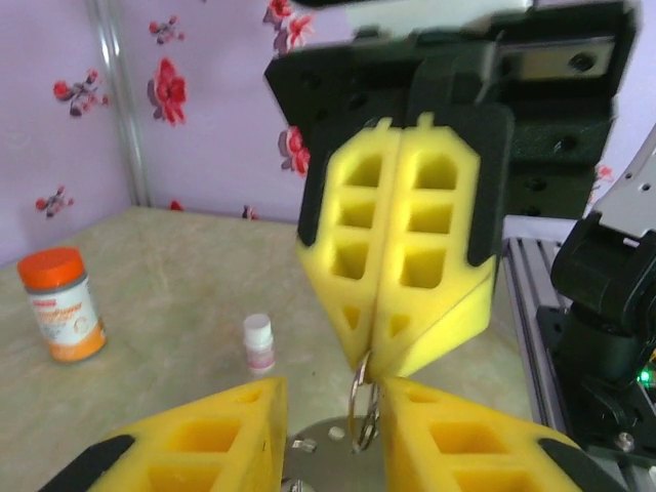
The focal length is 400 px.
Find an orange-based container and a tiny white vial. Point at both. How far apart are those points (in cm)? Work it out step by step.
Orange-based container: at (53, 274), depth: about 36.4 cm
Tiny white vial: at (258, 337), depth: about 37.9 cm
Difference in the image plane: about 19.5 cm
Depth difference = 37.9 - 36.4 = 1.5 cm
Distance = sqrt(difference in the image plane^2 + depth difference^2) = sqrt(19.5^2 + 1.5^2) = 19.6 cm
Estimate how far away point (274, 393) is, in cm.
8.0
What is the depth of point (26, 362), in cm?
40.7
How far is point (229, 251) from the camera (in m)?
0.632
